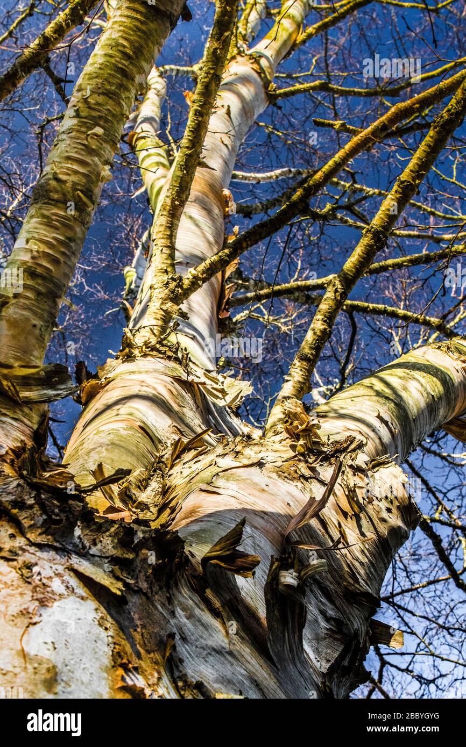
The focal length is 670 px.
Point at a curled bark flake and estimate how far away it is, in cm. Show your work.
Pixel: (232, 553)
Edge pixels: (216, 541), (253, 570)
Size in the image = √((253 - 216)² + (570 - 541)²) = 47 px
Real size ≈ 5.5 cm
Distance = focal length · real size / size in the image = 670 · 5.5 / 47 = 78.4 cm
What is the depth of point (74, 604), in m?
0.644
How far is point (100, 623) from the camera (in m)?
0.644
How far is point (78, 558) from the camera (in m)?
0.701
